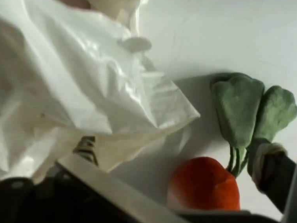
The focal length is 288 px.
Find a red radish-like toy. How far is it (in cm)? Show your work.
Pixel: (203, 184)
Edge pixels: (169, 183), (236, 183)
Apparent span = 236 - 169 = 67 px
Actual span: about 7.0 cm
Depth = focal length * actual span / apparent span = 288 * 7.0 / 67 = 30.1 cm
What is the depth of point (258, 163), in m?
0.153
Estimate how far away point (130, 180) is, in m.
0.338
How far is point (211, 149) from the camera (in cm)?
34.2
